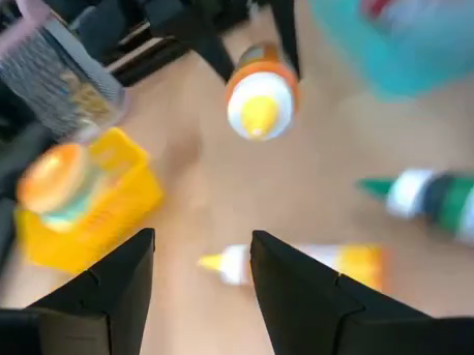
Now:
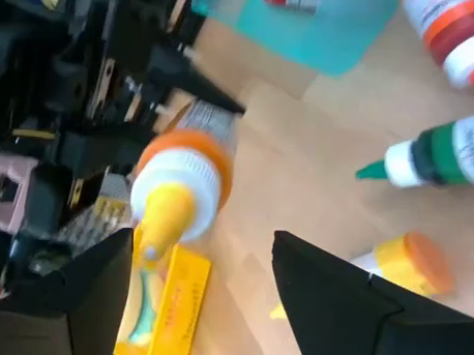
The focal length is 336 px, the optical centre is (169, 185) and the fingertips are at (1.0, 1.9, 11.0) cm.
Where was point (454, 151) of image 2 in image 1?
[464, 207]
